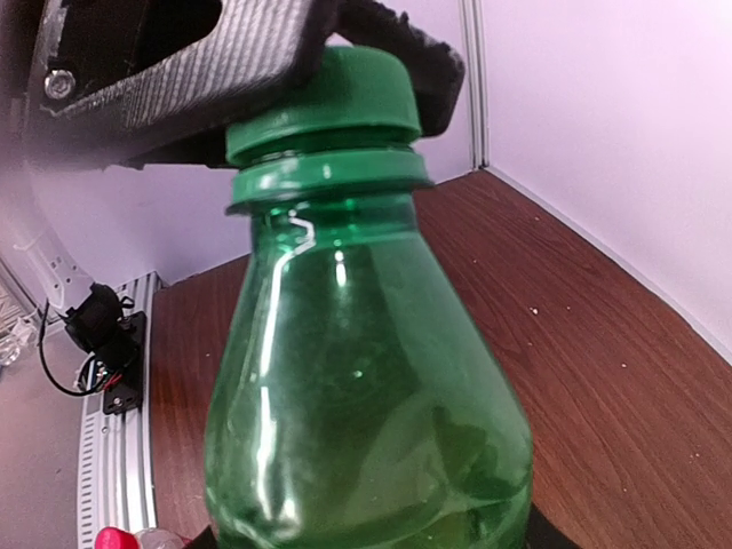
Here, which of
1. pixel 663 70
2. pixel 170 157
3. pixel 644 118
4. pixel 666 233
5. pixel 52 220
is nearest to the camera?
pixel 170 157

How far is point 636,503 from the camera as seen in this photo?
26.9cm

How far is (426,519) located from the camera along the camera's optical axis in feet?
0.15

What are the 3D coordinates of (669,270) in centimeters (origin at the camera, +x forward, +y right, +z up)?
(44.0, 42.4, 0.2)

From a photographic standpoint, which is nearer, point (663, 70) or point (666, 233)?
point (663, 70)

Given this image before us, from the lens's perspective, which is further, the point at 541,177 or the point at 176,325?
the point at 541,177

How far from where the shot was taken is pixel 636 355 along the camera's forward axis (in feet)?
1.29

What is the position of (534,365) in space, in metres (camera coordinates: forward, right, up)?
(0.416, 0.190, -0.108)

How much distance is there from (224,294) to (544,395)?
0.49m

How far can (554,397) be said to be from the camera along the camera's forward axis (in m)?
0.38

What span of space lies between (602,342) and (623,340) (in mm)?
32

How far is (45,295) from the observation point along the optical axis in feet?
1.92

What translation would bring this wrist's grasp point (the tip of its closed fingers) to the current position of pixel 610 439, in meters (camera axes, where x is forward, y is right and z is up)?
(0.235, 0.248, -0.121)

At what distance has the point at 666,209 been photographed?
41.7 cm

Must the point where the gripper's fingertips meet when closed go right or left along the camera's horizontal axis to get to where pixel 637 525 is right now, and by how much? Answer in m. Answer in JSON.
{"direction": "right", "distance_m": 0.252}

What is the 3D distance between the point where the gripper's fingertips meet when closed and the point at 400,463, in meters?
0.05

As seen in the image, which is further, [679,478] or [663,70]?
[663,70]

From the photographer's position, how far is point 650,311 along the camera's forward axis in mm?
433

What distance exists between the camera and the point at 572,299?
0.48m

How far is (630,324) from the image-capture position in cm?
42.7

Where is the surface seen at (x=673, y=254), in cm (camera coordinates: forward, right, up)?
(42.7, 42.0, 2.5)

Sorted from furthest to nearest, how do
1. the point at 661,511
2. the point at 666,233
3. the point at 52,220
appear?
the point at 52,220, the point at 666,233, the point at 661,511

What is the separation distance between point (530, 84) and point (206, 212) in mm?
621

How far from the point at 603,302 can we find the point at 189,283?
66.3 cm

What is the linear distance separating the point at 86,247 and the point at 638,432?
0.91 m

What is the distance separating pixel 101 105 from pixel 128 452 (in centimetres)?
50.9

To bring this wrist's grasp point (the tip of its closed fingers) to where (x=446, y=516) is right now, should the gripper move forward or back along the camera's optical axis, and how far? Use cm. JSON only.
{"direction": "back", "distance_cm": 4.6}
